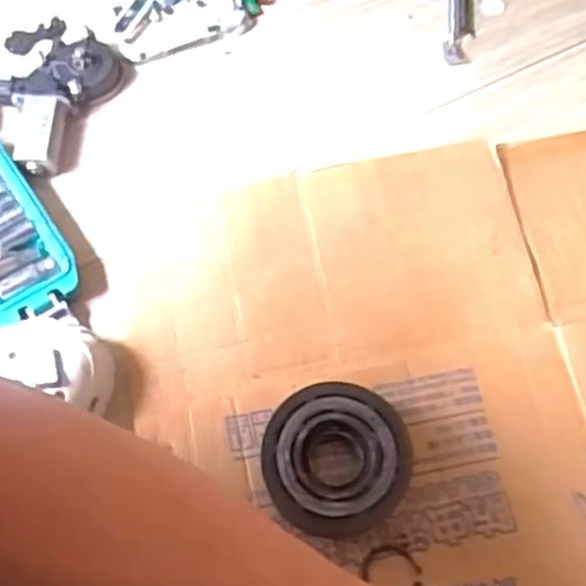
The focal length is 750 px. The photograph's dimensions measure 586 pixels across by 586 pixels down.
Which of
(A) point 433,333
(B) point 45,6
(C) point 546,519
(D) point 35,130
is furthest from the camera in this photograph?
(B) point 45,6

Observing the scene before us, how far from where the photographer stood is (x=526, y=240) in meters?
0.595

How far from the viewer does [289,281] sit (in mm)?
588

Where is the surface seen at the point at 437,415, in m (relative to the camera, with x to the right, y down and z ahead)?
(0.105, 0.090, 0.549)

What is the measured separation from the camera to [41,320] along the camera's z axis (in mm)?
574

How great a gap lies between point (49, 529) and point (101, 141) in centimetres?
47.2

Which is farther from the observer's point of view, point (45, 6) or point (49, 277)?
point (45, 6)

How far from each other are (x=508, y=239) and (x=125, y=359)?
31.2 cm

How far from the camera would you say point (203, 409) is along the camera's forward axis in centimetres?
55.3

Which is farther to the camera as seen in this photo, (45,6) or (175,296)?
(45,6)

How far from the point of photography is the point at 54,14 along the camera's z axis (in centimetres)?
71.8

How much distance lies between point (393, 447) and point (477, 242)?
0.187 m

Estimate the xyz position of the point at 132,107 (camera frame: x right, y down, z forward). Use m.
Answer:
(-0.146, -0.169, 0.688)

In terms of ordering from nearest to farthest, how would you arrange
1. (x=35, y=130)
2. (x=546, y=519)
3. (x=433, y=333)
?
(x=546, y=519)
(x=433, y=333)
(x=35, y=130)

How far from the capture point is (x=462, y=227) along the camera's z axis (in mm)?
600

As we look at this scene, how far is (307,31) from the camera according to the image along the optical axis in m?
0.721

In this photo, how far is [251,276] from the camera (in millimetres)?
589

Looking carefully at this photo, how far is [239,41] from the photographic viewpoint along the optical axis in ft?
2.344

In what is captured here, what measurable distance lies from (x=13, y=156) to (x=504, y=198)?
414 mm

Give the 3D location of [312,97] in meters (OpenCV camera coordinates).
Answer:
(0.018, -0.178, 0.695)

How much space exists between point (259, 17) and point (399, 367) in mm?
369

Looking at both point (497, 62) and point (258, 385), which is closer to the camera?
point (258, 385)
